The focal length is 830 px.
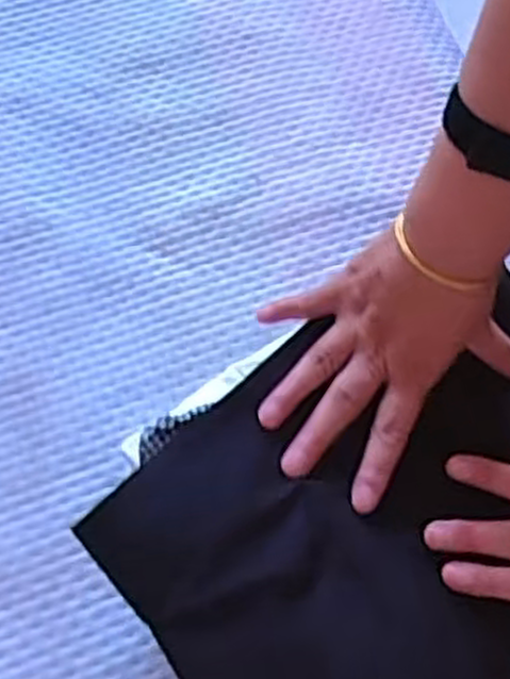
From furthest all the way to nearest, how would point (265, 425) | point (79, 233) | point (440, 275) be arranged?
1. point (79, 233)
2. point (265, 425)
3. point (440, 275)

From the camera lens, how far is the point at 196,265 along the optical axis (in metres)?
0.57

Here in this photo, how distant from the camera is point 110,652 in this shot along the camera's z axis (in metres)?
0.50

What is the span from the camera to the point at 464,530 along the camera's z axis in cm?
49.4

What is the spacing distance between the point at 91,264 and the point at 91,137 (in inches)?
4.01

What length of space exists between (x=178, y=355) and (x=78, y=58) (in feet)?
0.83

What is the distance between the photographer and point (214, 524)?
46.7 cm

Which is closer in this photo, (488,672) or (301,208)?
(488,672)

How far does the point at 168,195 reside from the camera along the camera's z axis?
22.93 inches

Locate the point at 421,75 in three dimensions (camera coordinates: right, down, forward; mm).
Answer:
(132, -210, 633)

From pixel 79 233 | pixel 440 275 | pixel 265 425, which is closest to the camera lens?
pixel 440 275

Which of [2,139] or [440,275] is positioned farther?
[2,139]

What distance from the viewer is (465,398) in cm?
55.1

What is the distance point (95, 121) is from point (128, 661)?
1.164ft

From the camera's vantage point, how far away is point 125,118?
0.60 metres

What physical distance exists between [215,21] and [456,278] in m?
0.31

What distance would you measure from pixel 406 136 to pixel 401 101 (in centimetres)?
3.2

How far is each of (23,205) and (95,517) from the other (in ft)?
0.75

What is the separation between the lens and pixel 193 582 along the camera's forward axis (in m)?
0.45

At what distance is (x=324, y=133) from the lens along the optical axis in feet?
1.98

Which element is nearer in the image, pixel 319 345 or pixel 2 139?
pixel 319 345

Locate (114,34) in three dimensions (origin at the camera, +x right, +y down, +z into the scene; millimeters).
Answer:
(-111, -241, 621)

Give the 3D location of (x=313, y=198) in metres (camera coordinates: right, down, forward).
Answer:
(0.042, -0.102, 0.584)
